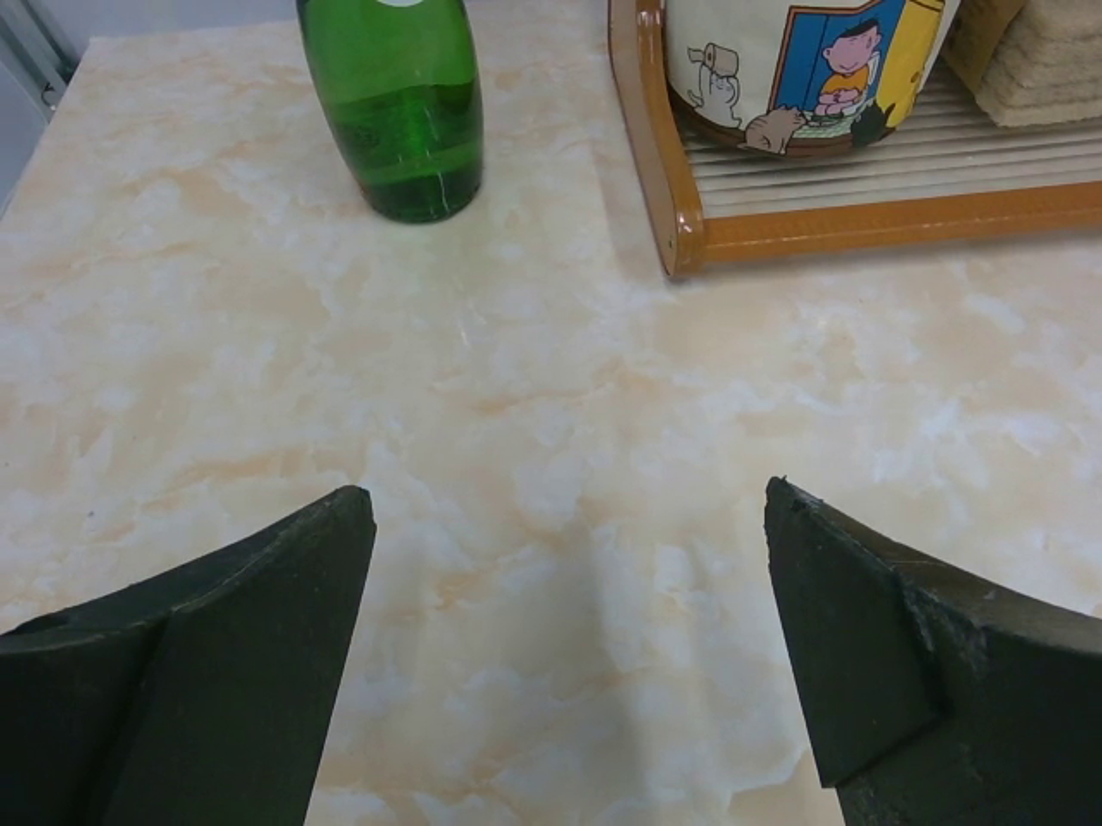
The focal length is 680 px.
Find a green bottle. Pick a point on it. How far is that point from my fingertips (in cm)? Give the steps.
Where the fingertips would meet: pixel (564, 500), depth ≈ 14.9 cm
Green bottle: pixel (391, 61), depth ≈ 24.9 cm
Forward = object depth - fingertip depth = 24.9 - 14.9 = 10.0 cm
Right of the fingertips ≈ -6.4 cm
Down from the fingertips ≈ -15.1 cm
Straight-line distance = sqrt(forward^2 + right^2 + down^2) = sqrt(10.0^2 + (-6.4)^2 + (-15.1)^2) = 19.2 cm
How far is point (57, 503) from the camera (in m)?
0.25
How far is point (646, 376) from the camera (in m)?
0.27
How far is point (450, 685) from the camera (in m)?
0.21
